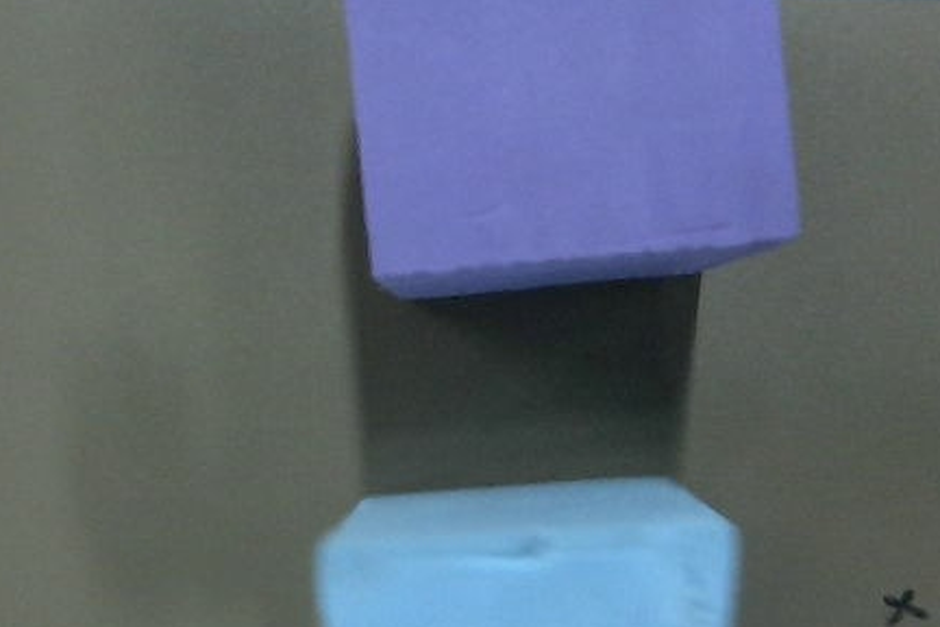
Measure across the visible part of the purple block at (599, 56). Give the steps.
Actual span: about 5.9 cm
Opposite edges: (353, 83), (780, 37)
Span in the image = sqrt((780 - 353)^2 + (83 - 37)^2) = 429 px
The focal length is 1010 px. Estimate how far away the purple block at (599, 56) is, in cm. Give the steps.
Depth = focal length * actual span / span in the image = 1010 * 5.9 / 429 = 13.9 cm
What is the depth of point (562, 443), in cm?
19.7
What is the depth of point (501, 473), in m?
0.198
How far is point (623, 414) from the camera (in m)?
0.197
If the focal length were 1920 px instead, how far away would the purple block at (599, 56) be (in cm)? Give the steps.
Depth = focal length * actual span / span in the image = 1920 * 5.9 / 429 = 26.4 cm
